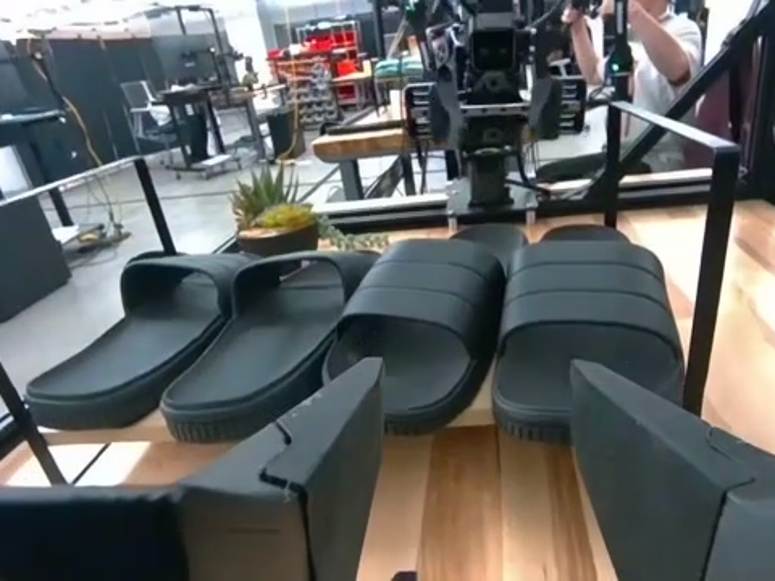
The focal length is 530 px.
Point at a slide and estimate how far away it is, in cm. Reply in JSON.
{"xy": [99, 392], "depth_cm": 30.8}
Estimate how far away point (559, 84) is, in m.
0.507
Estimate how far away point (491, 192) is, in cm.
73.9
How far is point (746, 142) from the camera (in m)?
0.686
